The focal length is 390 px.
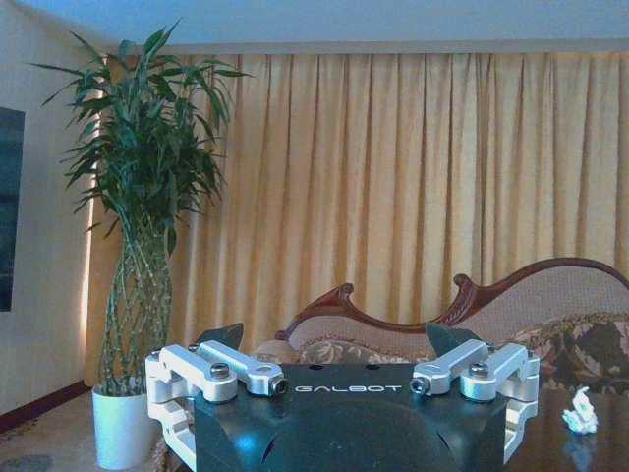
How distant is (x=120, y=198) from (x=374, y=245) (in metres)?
1.45

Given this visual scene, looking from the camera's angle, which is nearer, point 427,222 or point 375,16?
point 375,16

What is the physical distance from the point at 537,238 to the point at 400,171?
0.92 m

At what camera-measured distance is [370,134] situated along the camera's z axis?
2.49 m

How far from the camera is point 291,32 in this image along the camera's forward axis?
2254mm

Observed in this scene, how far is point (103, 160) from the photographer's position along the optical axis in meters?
1.95

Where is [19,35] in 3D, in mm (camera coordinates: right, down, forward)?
(-1589, -1094, 2053)

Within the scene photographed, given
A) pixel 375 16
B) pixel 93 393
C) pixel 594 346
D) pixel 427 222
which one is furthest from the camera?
pixel 427 222

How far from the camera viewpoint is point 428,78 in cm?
243.9

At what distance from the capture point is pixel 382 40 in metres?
2.32

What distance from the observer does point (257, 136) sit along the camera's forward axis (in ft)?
8.36

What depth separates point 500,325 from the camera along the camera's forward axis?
5.788 feet

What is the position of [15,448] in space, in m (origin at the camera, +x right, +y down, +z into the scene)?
(-1.481, 1.023, 1.889)

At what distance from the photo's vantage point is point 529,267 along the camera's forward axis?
1845 mm

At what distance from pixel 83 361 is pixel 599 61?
3.83 m

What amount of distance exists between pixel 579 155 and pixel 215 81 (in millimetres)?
2355

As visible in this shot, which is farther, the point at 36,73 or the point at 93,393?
the point at 36,73

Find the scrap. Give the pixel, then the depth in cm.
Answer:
[580,412], 53.3 cm
